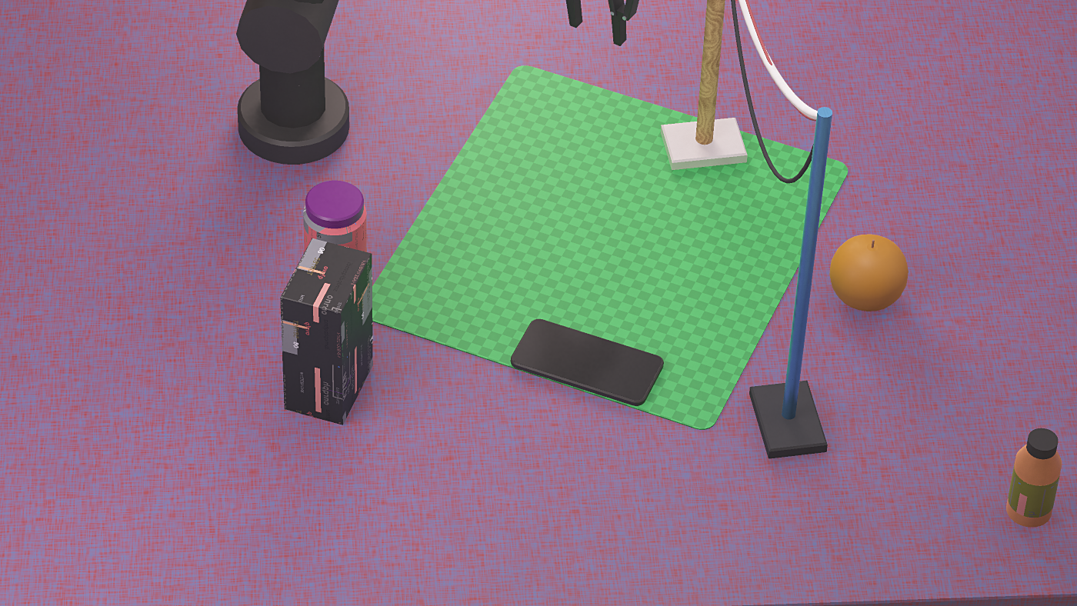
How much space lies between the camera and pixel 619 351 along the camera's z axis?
3.621 metres

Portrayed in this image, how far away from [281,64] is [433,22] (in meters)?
0.317

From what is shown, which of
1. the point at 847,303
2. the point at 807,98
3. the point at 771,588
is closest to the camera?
the point at 771,588

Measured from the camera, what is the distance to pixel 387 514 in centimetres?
347.0

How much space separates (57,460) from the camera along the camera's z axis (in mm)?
3507

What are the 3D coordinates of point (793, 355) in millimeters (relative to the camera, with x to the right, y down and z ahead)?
(258, 53, 3484)

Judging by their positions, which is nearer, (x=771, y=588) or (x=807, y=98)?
(x=771, y=588)

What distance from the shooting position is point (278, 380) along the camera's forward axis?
11.785ft

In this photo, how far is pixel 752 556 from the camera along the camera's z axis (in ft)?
11.301

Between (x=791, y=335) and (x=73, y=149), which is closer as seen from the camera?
(x=791, y=335)

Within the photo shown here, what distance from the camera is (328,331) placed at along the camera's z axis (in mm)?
3456

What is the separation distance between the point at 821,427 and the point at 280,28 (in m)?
0.719

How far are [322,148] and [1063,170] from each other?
82.5 cm

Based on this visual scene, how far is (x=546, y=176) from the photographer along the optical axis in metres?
3.814

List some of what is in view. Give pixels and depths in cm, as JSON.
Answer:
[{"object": "box", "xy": [327, 331], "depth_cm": 345.6}]

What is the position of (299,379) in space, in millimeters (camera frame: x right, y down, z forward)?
(-244, 78, 3522)

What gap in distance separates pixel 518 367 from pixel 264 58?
0.444m

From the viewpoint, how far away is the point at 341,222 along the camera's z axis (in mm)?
3553
